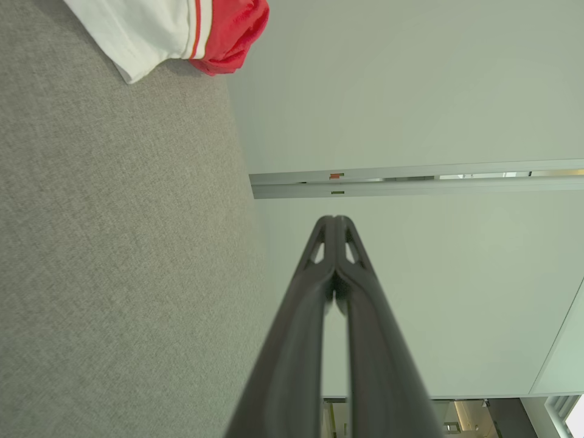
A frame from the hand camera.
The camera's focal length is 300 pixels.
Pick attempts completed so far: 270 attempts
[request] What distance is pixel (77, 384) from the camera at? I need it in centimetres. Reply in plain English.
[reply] Roughly 17.4 centimetres.
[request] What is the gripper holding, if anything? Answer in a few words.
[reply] Nothing, it is empty
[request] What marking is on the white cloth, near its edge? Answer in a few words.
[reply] Red striped trim
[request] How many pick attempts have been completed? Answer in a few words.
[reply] 270 attempts
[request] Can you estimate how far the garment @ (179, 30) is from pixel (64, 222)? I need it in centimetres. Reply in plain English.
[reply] I get 13.7 centimetres.
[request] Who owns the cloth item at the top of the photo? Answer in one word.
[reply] Unknown
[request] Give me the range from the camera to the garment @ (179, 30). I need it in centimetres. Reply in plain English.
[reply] That's 19.6 centimetres.
